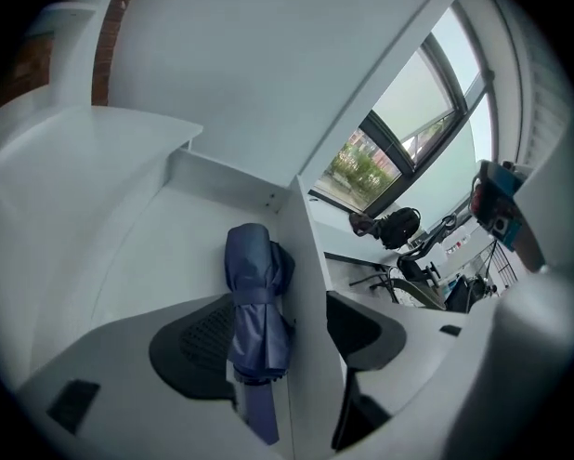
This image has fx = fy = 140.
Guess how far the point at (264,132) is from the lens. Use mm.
About 508 millimeters.
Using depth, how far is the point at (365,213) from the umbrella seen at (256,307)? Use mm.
About 1588 millimeters.
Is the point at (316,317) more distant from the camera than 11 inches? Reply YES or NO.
NO.
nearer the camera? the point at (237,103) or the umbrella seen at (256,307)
The umbrella seen at (256,307).
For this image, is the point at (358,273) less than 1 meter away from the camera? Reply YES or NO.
NO.
